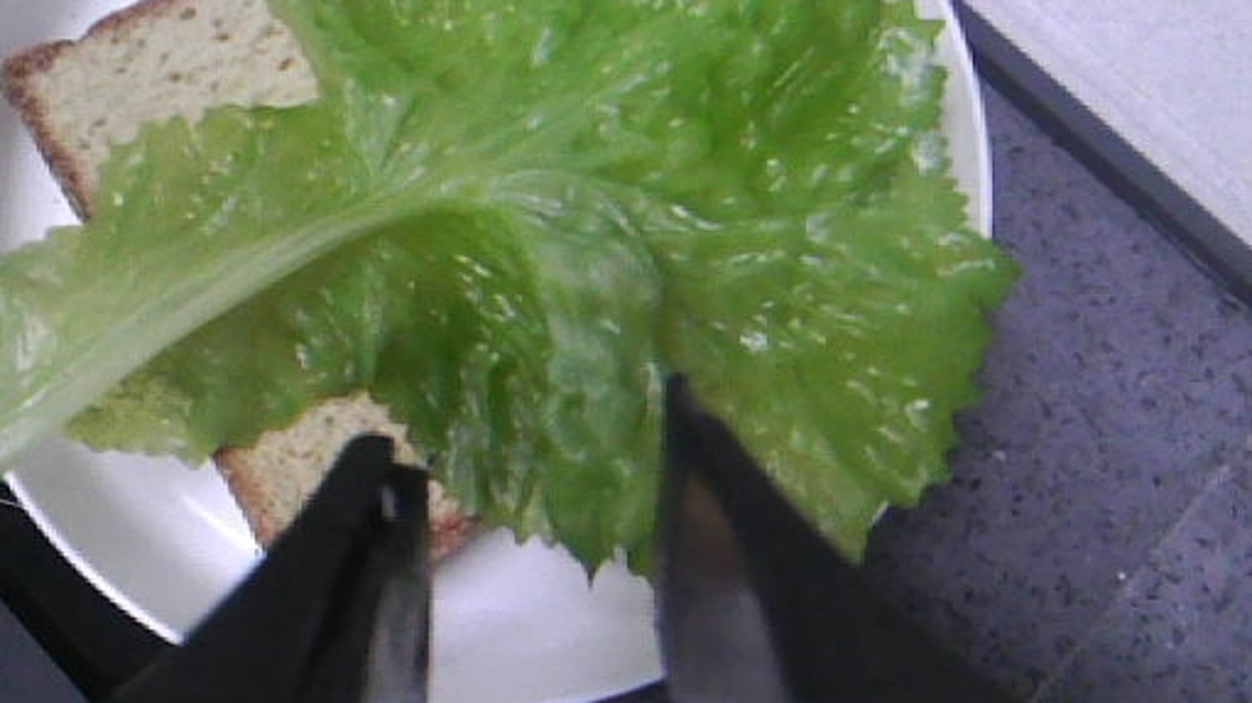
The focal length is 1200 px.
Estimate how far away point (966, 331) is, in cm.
18.1
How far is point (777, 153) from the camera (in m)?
0.199
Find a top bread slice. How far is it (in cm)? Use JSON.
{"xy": [175, 55], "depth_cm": 21.6}
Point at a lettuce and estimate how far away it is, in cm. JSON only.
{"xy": [601, 155], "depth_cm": 19.3}
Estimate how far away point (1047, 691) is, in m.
0.208
